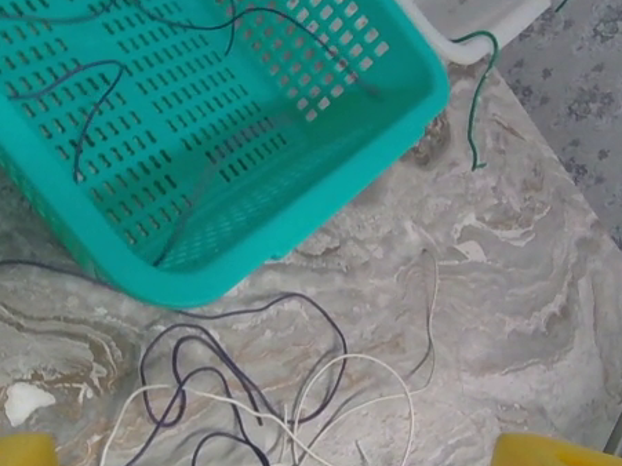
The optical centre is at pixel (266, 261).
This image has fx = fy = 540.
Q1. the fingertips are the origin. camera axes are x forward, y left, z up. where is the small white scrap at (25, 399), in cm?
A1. 15.8, 11.4, -2.9

